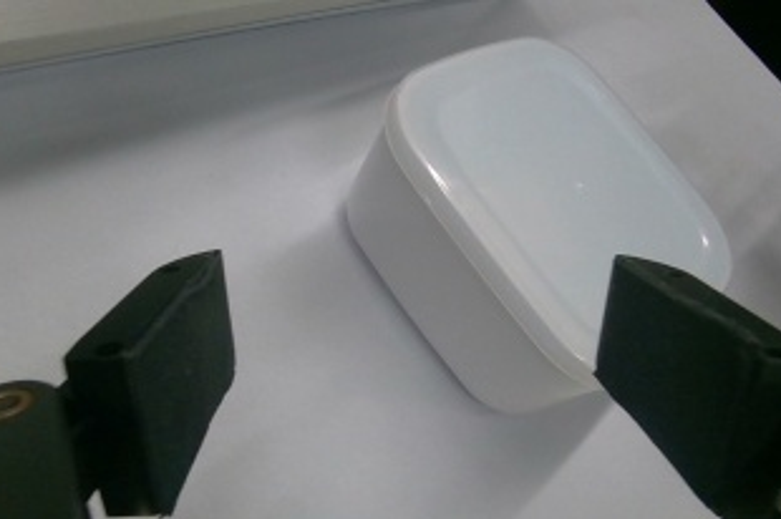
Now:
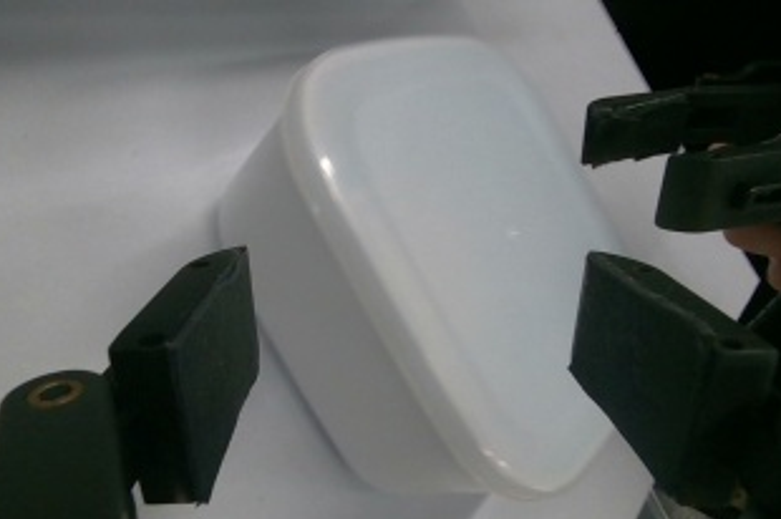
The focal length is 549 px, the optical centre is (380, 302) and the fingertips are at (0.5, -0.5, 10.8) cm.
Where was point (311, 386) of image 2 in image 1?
[429, 329]
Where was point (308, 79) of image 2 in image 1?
[400, 93]
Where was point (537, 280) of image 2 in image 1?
[607, 221]
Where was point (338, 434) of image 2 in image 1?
[457, 367]
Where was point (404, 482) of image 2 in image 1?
[517, 398]
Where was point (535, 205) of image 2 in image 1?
[601, 163]
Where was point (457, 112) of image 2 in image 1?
[524, 100]
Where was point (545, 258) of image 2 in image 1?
[614, 204]
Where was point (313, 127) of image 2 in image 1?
[409, 130]
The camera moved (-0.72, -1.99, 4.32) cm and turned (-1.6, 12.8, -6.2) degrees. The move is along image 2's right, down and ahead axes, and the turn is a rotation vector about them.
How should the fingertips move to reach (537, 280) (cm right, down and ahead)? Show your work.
Match in image 1: (607, 221)
Lens distortion: small
Without the rotation = (607, 221) rotated by (1.6, -12.8, 6.2) degrees = (482, 228)
Shift in x = 482 - 537 = -55 px
Pixels from centre = 482 - 380 = 102 px
Depth = (focal length × move right - pixels from centre × move ahead) / shift = (549 × (-0.72) - 102 × 4.32) / (-55) = (-395.28 - 440.64) / (-55) = -835.92 / (-55) = 15.2 cm
Right of the camera = (x - centre x) × depth / focal length = (537 - 380) × 15.2 / 549 = 4.3 cm
Down from the camera = (y - centre y) × depth / focal length = (280 - 302) × 15.2 / 549 = -0.6 cm
Offset = (right, down, depth) - fingertips = (4.3, -0.6, 15.2) - (0.5, -0.5, 10.8) = (3.8, -0.1, 4.4) cm
Between the fingers? no
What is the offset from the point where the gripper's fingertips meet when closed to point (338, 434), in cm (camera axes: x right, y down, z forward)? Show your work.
Match in image 1: (457, 367)
Lens distortion: small
Without the rotation = (457, 367) rotated by (1.6, -12.8, 6.2) degrees = (327, 352)
Shift in y = 352 - 434 = -82 px
Pixels from centre = 352 - 302 = 50 px
Depth = (focal length × move down - pixels from centre × move ahead) / shift = (549 × (-1.99) - 50 × 4.32) / (-82) = (-1092.51 - 216) / (-82) = -1308.51 / (-82) = 16.0 cm
Right of the camera = (x - centre x) × depth / focal length = (338 - 380) × 16.0 / 549 = -1.2 cm
Down from the camera = (y - centre y) × depth / focal length = (434 - 302) × 16.0 / 549 = 3.8 cm
Offset = (right, down, depth) - fingertips = (-1.2, 3.8, 16.0) - (0.5, -0.5, 10.8) = (-1.7, 4.3, 5.2) cm
Between the fingers? no
